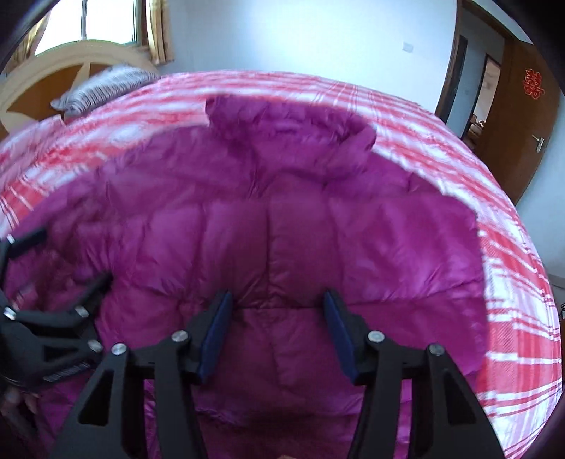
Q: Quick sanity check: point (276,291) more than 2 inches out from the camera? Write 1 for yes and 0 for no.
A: 1
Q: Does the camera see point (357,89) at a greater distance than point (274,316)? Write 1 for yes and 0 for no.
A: 1
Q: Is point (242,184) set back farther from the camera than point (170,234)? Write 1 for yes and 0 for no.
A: 1
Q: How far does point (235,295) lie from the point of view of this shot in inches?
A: 4.8 inches.
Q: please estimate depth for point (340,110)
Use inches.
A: 9.1 inches.
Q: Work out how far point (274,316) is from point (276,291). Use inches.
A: 0.6 inches.
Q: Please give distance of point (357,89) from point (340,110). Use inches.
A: 30.3 inches.
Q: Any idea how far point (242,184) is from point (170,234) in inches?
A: 3.4 inches.
